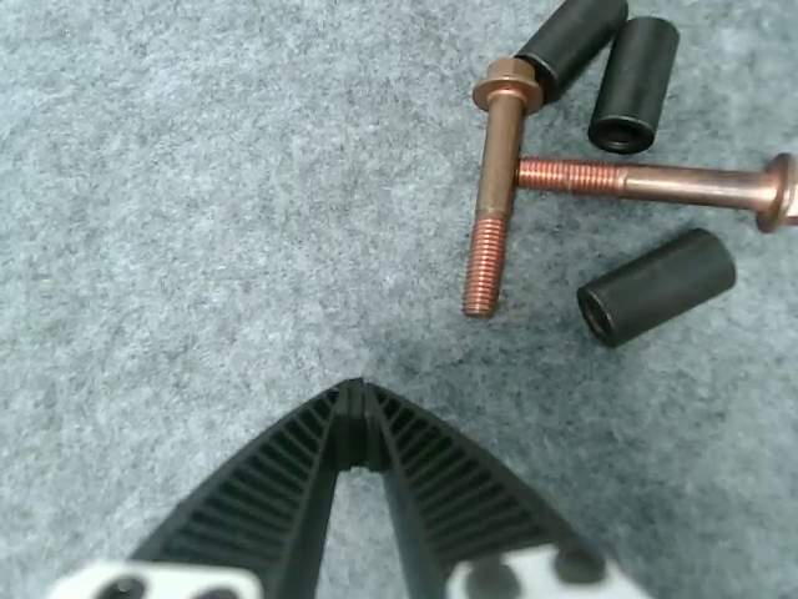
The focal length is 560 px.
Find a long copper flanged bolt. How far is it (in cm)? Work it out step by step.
Pixel: (511, 92)
Edges: (498, 295), (510, 58)
Size in the image = √((510 − 498)² + (295 − 58)²) = 237 px
True size ≈ 6.8 cm
Depth = focal length × true size ÷ size in the image = 560 × 6.8 ÷ 237 = 16.1 cm
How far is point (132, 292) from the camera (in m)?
0.18
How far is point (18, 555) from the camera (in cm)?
16.3
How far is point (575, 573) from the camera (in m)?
0.07
